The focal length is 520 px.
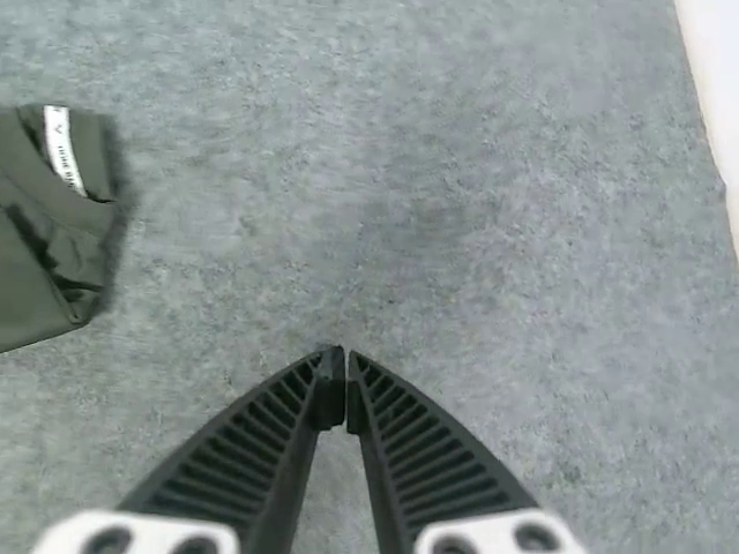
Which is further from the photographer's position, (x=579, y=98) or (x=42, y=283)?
(x=579, y=98)

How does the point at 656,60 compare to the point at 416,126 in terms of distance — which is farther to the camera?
the point at 656,60

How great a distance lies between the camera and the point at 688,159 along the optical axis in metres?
0.437

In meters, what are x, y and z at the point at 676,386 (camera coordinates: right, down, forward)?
(0.224, 0.083, 0.397)

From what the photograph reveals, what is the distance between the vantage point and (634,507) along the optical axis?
37.0 cm

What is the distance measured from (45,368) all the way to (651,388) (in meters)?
0.400

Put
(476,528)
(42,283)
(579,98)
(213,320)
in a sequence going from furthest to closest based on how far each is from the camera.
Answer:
(579,98) → (213,320) → (42,283) → (476,528)

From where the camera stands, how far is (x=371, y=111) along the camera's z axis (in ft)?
1.189

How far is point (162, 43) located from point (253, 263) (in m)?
0.150

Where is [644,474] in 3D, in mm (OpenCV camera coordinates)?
(190, 142, 376)

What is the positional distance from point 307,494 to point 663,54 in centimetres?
45.2

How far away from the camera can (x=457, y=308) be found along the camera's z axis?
357mm

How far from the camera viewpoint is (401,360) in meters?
0.339

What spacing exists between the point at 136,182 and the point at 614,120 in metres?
0.358

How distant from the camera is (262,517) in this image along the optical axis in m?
0.081

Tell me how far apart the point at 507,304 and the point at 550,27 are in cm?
23.0

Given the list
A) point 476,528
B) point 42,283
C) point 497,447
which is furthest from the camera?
point 497,447

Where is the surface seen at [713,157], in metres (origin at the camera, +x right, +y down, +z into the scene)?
(0.283, -0.102, 0.446)

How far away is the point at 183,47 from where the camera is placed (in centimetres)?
33.1

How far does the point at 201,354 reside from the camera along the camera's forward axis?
11.99 inches

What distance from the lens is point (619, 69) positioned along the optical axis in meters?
0.432

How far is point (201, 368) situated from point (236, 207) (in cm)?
10.0

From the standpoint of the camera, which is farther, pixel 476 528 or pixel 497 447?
pixel 497 447
